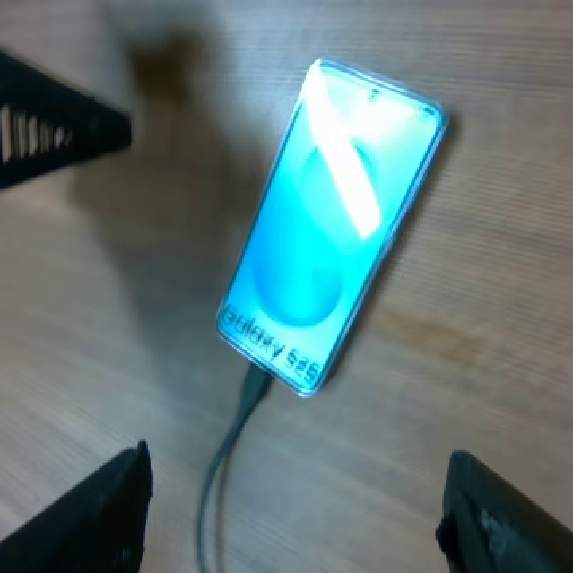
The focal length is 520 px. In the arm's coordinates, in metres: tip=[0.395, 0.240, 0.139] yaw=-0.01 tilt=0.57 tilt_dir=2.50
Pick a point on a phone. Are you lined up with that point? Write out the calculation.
Phone: pixel (360, 142)
Going straight down, the gripper lands at: (455, 335)
Error right in the picture ≈ -0.042 m
Error up in the picture ≈ 0.084 m
Picture right, in the arm's axes = (cos(yaw), sin(yaw)) = (cos(-0.01), sin(-0.01)) = (1.000, -0.010)
Picture up, in the arm's axes = (-sin(yaw), cos(yaw)) = (0.010, 1.000)
Move = error right × picture right + error up × picture up = -0.042 × (1.000, -0.010) + 0.084 × (0.010, 1.000) = (-0.041, 0.084) m
New position = tip + move = (0.395, 0.240) + (-0.041, 0.084) = (0.354, 0.324) m
Distance to move = √((-0.041)² + 0.084²) = 0.093 m
Lined up (within 0.02 m)? 0.093 ≥ 0.02, so no
